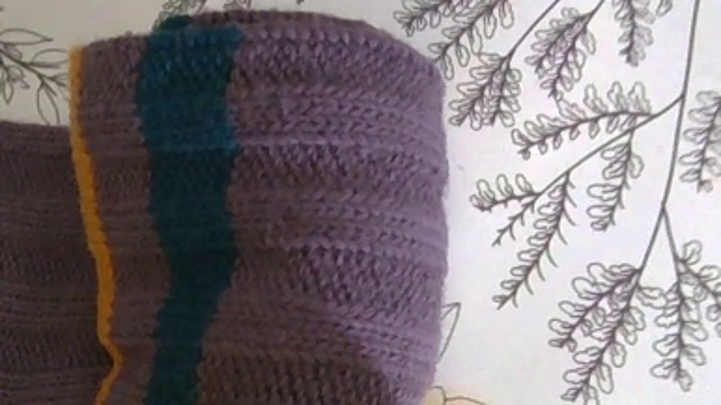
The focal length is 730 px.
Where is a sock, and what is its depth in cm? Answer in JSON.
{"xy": [262, 152], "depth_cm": 7.6}
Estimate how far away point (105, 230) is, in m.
0.087
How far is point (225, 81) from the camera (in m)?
0.076
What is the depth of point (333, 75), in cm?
7.6
